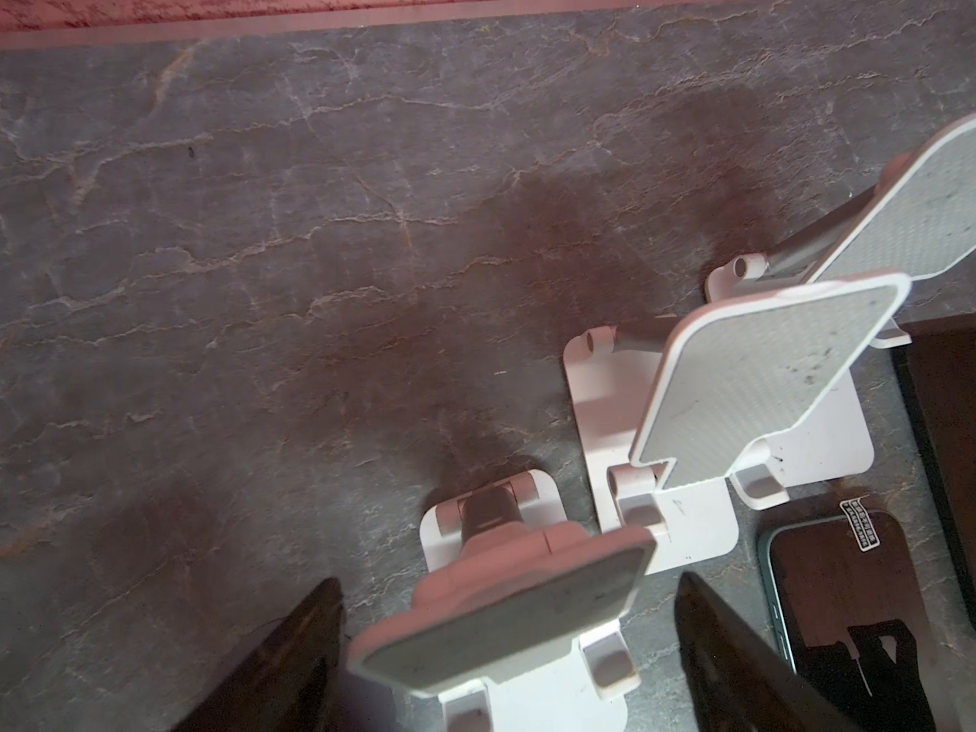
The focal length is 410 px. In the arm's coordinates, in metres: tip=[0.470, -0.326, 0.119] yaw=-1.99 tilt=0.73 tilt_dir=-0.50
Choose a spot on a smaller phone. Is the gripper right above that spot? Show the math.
Smaller phone: at (853, 636)
Where the gripper would land: (506, 601)
Gap right in the picture ≈ 0.169 m
Gap up in the picture ≈ -0.042 m
Picture right, in the arm's axes = (cos(yaw), sin(yaw)) = (cos(-1.99), sin(-1.99)) = (-0.407, -0.913)
Picture up, in the arm's axes = (-sin(yaw), cos(yaw)) = (0.913, -0.407)
Move = gap right × picture right + gap up × picture up = 0.169 × (-0.407, -0.913) + (-0.042) × (0.913, -0.407) = (-0.107, -0.137) m
Target = tip + move = (0.470, -0.326) + (-0.107, -0.137) = (0.363, -0.463) m
Distance to move = √((-0.107)² + (-0.137)²) = 0.174 m
Lined up (within 0.02 m)? 0.174 ≥ 0.02, so no
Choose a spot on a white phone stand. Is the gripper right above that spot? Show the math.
White phone stand: at (536, 565)
Where the gripper would land: (506, 601)
Gap right in the picture ≈ 0.004 m
Gap up in the picture ≈ 0.010 m
Picture right, in the arm's axes = (cos(yaw), sin(yaw)) = (cos(-1.99), sin(-1.99)) = (-0.407, -0.913)
Picture up, in the arm's axes = (-sin(yaw), cos(yaw)) = (0.913, -0.407)
Move = gap right × picture right + gap up × picture up = 0.004 × (-0.407, -0.913) + 0.010 × (0.913, -0.407) = (0.008, -0.008) m
Target = tip + move = (0.470, -0.326) + (0.008, -0.008) = (0.478, -0.334) m
Distance to move = √(0.008² + (-0.008)²) = 0.011 m
Lined up (within 0.02 m)? 0.011 < 0.02, so yes
